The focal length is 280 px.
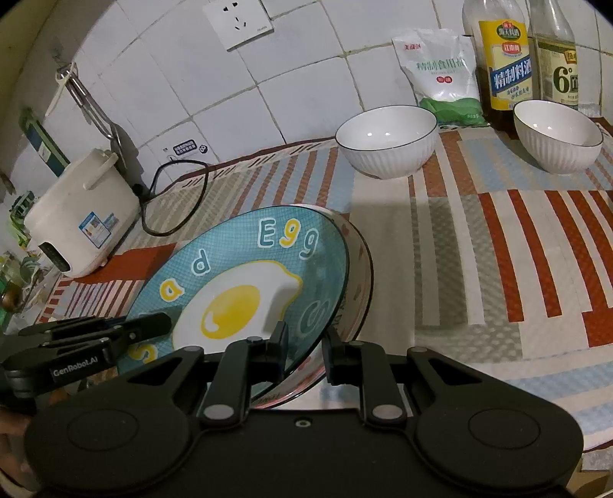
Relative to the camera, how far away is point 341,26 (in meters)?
0.294

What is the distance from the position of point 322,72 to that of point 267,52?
0.297 feet

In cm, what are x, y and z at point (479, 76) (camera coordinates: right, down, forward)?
(24.3, -26.2, 27.2)

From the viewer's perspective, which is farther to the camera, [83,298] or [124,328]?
[83,298]

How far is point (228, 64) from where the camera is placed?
369 millimetres

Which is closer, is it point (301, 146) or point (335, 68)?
point (335, 68)

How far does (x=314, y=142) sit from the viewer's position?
447 millimetres

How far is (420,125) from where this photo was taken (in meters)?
0.291

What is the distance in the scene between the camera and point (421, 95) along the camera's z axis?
1.073ft

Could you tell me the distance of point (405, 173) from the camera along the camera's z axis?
11.48 inches

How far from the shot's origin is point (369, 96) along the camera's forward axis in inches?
14.87

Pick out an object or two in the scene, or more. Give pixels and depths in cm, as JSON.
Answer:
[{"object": "white patterned plate", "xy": [360, 268], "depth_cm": 17.8}, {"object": "salt bag", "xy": [441, 73], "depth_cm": 29.2}, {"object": "white rice cooker", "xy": [77, 215], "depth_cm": 42.8}]

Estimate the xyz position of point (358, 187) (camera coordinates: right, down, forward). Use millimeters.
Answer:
(66, -92, 324)

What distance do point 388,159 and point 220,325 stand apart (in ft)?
0.714

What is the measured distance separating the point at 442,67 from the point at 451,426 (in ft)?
1.379

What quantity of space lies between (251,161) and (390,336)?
41.4cm

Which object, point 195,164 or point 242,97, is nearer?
point 242,97

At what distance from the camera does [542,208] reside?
0.663 ft
